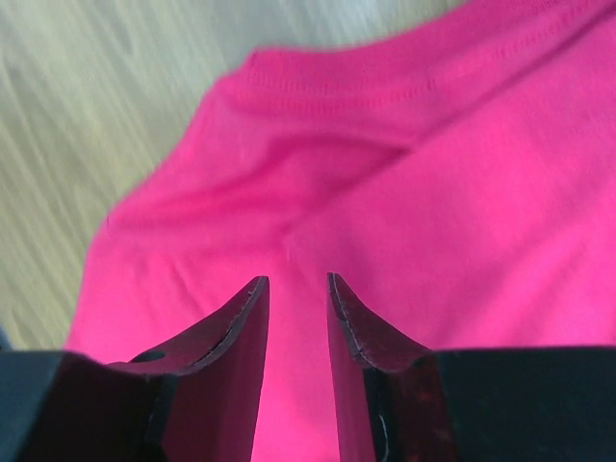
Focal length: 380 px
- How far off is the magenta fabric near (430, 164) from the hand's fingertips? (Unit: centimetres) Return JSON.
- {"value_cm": 8.2}
